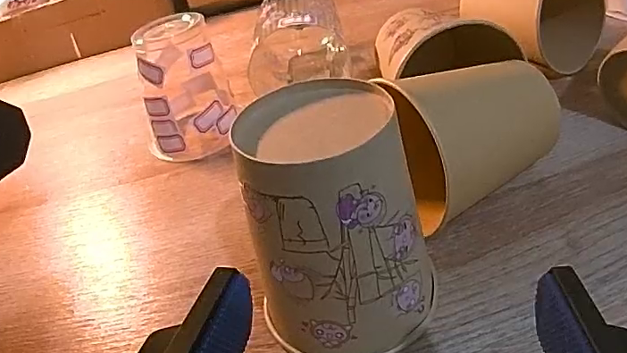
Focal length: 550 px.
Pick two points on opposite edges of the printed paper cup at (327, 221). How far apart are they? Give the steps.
Real span ≈ 5.5 cm
Edges: (252, 238), (417, 203)
Span in pixels = sqrt((417 - 252)^2 + (238 - 203)^2) = 169 px
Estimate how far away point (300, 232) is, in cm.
16.3
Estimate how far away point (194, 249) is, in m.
0.248
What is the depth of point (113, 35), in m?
0.504
